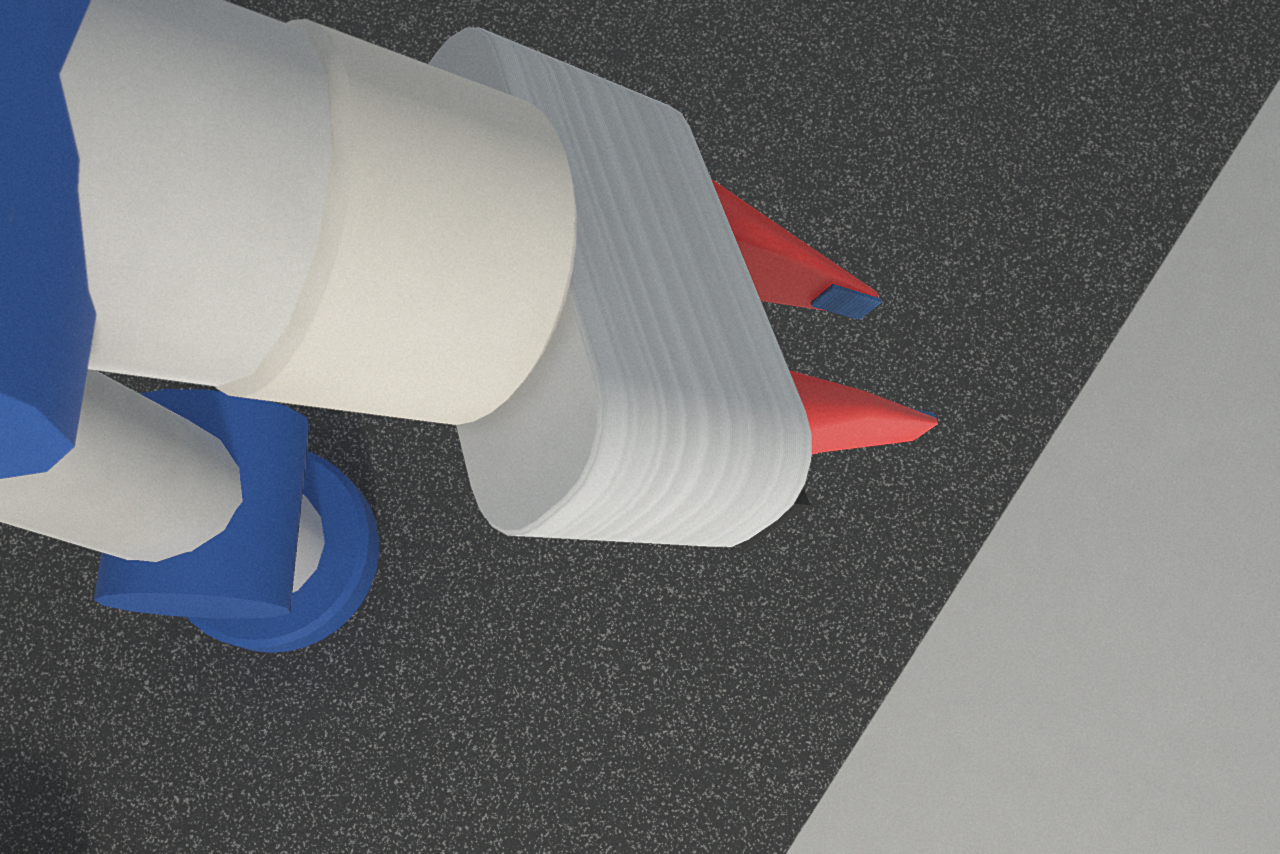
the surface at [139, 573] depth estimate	52.0 cm.
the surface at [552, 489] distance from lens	22.5 cm.
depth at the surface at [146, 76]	17.2 cm.
